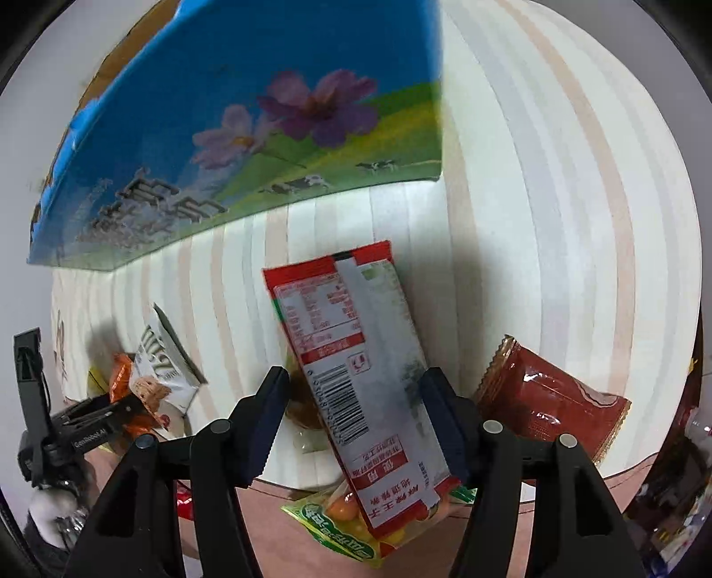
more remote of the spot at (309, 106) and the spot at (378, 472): The spot at (378, 472)
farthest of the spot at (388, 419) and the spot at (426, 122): The spot at (388, 419)
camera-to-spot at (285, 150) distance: 93 mm
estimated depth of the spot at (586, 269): 83 mm
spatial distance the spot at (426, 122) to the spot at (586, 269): 87 mm
